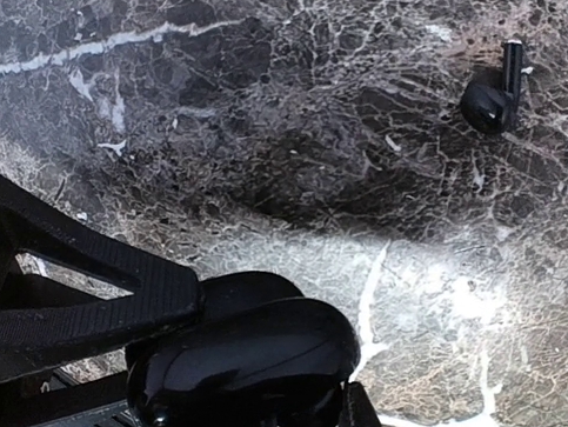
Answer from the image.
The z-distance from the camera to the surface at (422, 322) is 14 cm.
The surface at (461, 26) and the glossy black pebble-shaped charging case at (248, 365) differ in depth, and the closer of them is the glossy black pebble-shaped charging case at (248, 365).
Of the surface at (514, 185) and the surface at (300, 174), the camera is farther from the surface at (300, 174).
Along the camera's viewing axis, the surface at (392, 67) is 12 cm out.
